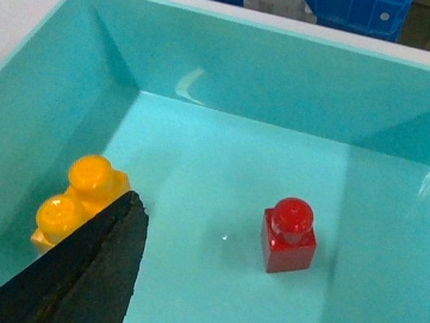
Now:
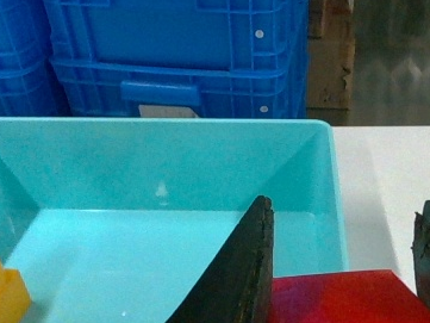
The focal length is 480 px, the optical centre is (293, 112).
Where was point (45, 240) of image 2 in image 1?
[145, 129]
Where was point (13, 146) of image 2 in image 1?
[124, 21]
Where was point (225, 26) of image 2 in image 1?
out of view
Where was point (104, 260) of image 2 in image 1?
[206, 169]
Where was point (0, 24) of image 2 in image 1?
out of view
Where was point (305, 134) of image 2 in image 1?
out of view
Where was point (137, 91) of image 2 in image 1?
out of view
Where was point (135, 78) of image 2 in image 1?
out of view
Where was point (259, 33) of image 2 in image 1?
out of view
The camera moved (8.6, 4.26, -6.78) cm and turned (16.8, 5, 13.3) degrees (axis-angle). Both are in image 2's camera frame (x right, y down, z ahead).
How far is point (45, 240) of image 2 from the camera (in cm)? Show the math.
In image 1: (145, 129)
Lens distortion: small
Without the rotation = (145, 129) rotated by (-16.8, -5, -13.3) degrees = (112, 321)
Disparity in y = 321 - 240 = 81 px
Pixels from centre = 321 - 112 = 209 px
Depth = (focal length · move down - pixels from centre · move ahead) / disparity = (480 · 4.26 - 209 · (-6.78)) / 81 = (2044.8 - (-1417.02)) / 81 = 3461.82 / 81 = 42.7 cm
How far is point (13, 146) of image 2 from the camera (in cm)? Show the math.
In image 1: (124, 21)
Lens distortion: small
Without the rotation = (124, 21) rotated by (-16.8, -5, -13.3) degrees = (75, 209)
Disparity in y = 209 - 146 = 63 px
Pixels from centre = 209 - 112 = 97 px
Depth = (focal length · move down - pixels from centre · move ahead) / disparity = (480 · 4.26 - 97 · (-6.78)) / 63 = (2044.8 - (-657.66)) / 63 = 2702.46 / 63 = 42.9 cm
